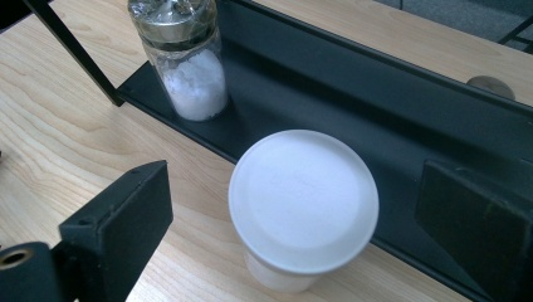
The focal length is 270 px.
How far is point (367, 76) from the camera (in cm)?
33.2
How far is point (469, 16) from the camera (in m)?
1.460
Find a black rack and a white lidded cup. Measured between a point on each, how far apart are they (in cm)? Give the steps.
Black rack: at (389, 95), depth ~ 31.7 cm
White lidded cup: at (303, 204), depth ~ 11.2 cm
Gap across the image ~ 15.5 cm
Depth gap = 31.7 - 11.2 = 20.5 cm
Distance = sqrt(gap across the image**2 + depth gap**2) = sqrt(15.5**2 + 20.5**2) = 25.7 cm
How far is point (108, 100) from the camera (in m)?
0.333
